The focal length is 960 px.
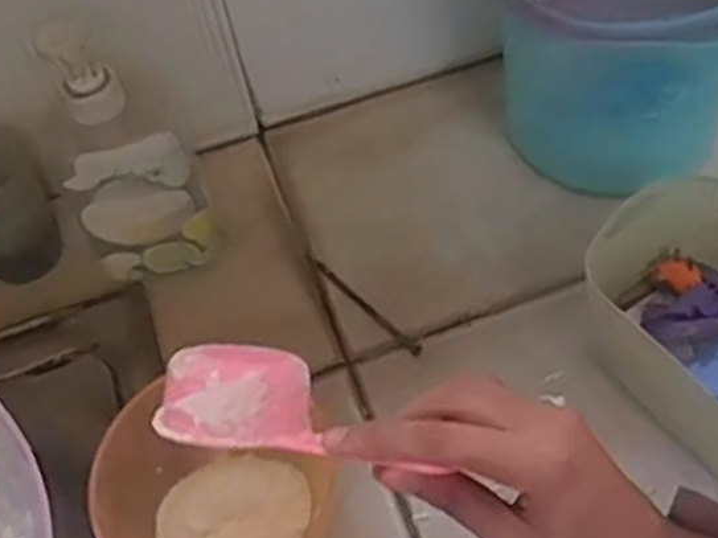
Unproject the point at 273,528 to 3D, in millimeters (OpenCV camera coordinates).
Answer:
(-44, 135, 517)

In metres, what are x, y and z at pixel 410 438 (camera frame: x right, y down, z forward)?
(0.020, 0.064, 0.368)

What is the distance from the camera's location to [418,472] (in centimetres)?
36.9

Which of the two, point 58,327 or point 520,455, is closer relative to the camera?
point 520,455

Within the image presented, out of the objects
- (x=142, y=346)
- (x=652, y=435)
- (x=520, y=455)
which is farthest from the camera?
(x=142, y=346)

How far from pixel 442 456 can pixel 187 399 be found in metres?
0.109

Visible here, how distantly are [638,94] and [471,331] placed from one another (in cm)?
17.9

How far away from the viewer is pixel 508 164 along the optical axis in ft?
2.193

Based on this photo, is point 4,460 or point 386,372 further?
point 386,372

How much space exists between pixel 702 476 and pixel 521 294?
5.97 inches

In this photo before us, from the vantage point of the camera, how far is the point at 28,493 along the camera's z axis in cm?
36.9

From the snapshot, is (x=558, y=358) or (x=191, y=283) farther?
(x=191, y=283)

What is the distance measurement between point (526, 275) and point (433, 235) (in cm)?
7.1

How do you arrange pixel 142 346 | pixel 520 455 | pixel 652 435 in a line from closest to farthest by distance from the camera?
pixel 520 455, pixel 652 435, pixel 142 346

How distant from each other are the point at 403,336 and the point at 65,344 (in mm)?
219

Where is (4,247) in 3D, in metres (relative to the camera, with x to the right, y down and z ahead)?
(-0.229, -0.014, 0.643)

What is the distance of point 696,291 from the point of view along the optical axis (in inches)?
22.29

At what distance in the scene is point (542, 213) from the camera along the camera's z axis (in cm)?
64.0

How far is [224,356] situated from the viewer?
41.3cm

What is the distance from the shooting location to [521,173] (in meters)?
0.663

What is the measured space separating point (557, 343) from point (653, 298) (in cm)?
6.7

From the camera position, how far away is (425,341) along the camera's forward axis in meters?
0.604

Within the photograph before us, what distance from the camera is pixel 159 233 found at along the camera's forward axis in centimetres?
61.4
